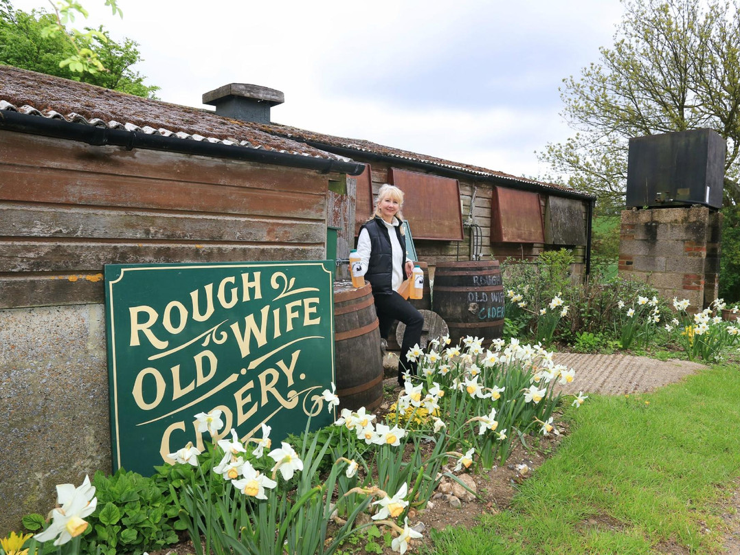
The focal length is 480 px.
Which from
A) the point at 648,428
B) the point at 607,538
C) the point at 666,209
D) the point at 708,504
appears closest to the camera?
the point at 607,538

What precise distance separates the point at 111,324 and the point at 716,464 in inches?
145

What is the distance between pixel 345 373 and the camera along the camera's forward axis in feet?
11.3

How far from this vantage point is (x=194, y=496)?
6.32 ft

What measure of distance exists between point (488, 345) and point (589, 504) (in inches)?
133

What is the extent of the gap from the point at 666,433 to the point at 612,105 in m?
14.6

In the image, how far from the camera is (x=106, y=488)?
211 cm

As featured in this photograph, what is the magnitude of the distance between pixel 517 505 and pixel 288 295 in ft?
5.89

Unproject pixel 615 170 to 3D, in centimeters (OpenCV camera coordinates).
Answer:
(805, -353, 1583)

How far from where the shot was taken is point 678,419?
3.72 meters

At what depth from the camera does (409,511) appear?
2.31 metres

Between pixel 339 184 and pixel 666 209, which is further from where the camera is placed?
pixel 666 209

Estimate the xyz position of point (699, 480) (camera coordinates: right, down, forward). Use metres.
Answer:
(1.93, 1.19, 2.83)

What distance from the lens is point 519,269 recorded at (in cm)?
784

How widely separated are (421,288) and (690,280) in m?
6.41

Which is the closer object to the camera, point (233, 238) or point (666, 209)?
point (233, 238)

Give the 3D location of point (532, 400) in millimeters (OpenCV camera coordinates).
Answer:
(1097, 827, 3253)

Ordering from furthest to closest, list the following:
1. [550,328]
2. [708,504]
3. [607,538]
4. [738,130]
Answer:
[738,130], [550,328], [708,504], [607,538]

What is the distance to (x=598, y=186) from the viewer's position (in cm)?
1627

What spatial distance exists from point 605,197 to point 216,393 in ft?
53.0

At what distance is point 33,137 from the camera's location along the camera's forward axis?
230 cm

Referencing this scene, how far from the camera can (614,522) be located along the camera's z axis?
241cm

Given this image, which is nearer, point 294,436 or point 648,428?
point 294,436
